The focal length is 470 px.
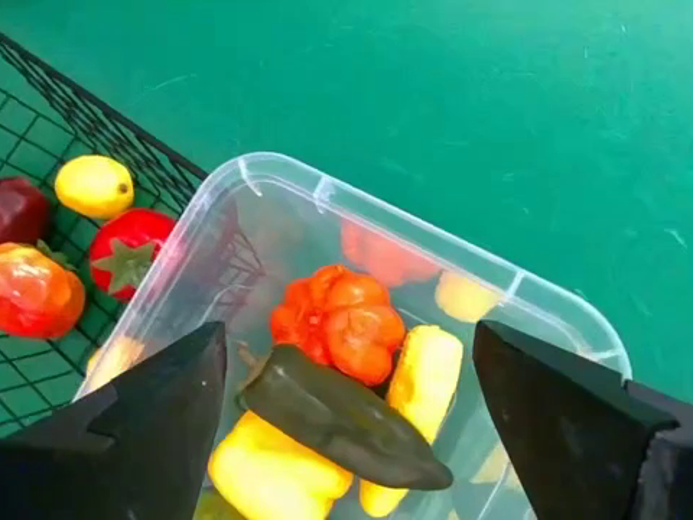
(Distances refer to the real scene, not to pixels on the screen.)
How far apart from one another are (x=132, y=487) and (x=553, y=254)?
311 mm

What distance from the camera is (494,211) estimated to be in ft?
1.095

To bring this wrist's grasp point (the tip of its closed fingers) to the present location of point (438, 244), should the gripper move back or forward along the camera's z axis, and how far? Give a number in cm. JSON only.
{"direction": "forward", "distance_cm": 7.0}

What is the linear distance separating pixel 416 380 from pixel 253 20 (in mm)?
333

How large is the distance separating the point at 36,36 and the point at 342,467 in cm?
50.9

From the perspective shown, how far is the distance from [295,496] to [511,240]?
214 mm

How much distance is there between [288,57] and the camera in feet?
1.282

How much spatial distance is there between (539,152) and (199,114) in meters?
0.272

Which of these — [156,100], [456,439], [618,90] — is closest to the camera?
[456,439]

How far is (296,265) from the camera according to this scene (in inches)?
10.46

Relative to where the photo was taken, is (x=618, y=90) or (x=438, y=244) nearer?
(x=438, y=244)

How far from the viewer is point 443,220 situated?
0.338 metres

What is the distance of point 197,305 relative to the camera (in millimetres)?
213

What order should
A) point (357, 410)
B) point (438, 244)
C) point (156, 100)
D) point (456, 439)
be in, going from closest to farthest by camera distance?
1. point (438, 244)
2. point (357, 410)
3. point (456, 439)
4. point (156, 100)

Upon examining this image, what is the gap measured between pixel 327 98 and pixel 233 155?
0.089m

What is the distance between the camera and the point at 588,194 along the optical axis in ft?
1.064

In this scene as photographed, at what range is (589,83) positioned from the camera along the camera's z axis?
1.111 feet

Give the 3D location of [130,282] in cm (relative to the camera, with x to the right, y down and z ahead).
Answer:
(-13.9, 1.4, 29.2)

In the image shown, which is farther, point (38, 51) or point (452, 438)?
point (38, 51)

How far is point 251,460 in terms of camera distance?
0.220 m

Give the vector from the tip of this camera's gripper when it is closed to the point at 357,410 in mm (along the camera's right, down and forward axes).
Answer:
(2, 52, 111)

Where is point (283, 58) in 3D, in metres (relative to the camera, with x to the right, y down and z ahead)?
(-0.053, -0.170, 0.392)

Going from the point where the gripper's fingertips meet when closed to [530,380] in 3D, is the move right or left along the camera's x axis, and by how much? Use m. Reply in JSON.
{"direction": "right", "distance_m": 0.030}

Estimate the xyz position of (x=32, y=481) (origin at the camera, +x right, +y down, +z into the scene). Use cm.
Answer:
(-2.9, 2.1, 4.1)

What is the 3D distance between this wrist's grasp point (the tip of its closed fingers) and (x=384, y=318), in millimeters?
147

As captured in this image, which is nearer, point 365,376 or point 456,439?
point 365,376

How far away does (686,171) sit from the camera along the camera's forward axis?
1.036 feet
